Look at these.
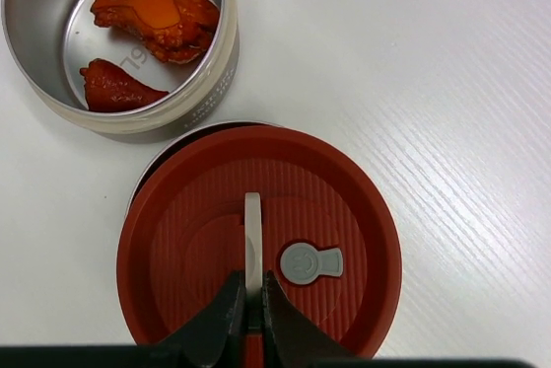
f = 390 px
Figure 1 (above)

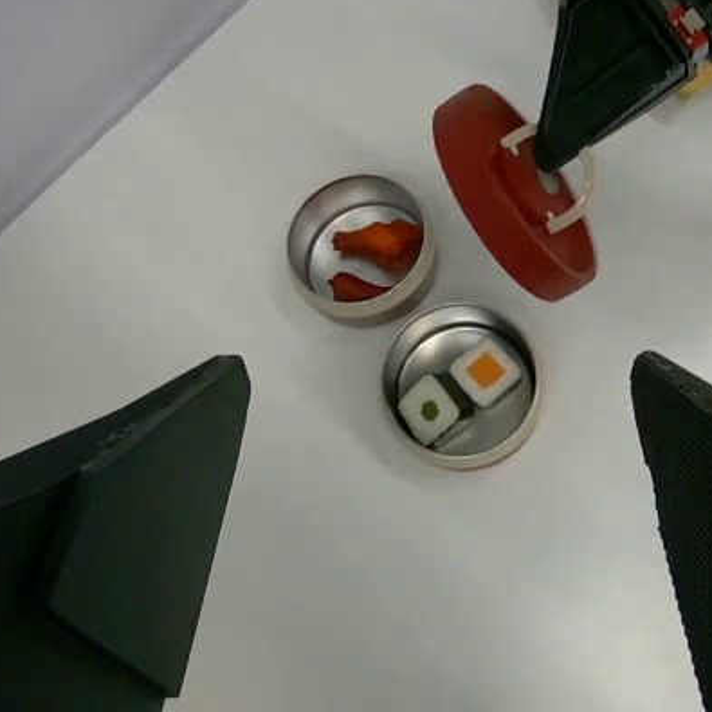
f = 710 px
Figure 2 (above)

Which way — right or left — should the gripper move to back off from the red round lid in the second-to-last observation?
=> right
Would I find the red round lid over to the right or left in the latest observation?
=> right
